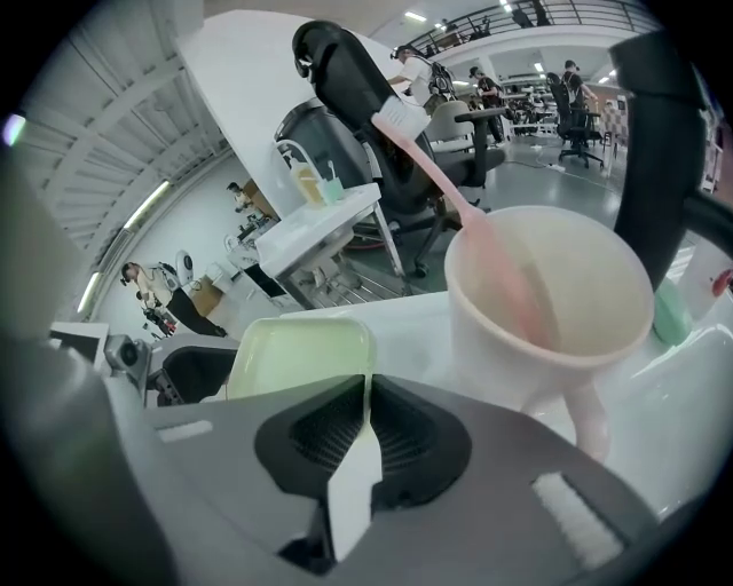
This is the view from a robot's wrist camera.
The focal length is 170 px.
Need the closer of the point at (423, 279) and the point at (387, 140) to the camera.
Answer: point at (387, 140)
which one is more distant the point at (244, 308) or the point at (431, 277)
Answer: point at (244, 308)
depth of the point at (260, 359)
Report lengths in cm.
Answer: 12.9
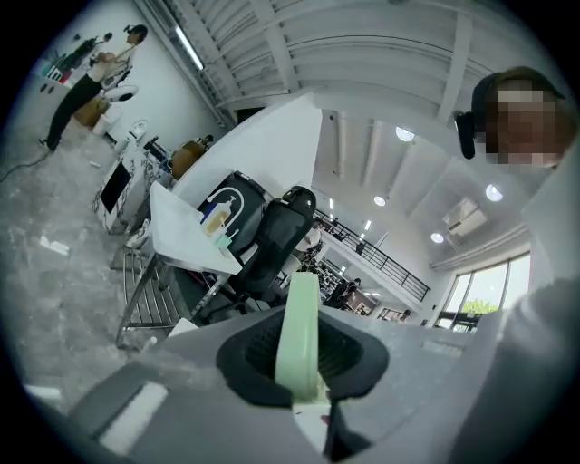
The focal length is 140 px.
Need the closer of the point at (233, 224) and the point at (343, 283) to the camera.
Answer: point at (233, 224)
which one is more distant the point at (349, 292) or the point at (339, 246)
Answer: point at (339, 246)
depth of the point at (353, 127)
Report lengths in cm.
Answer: 420.9
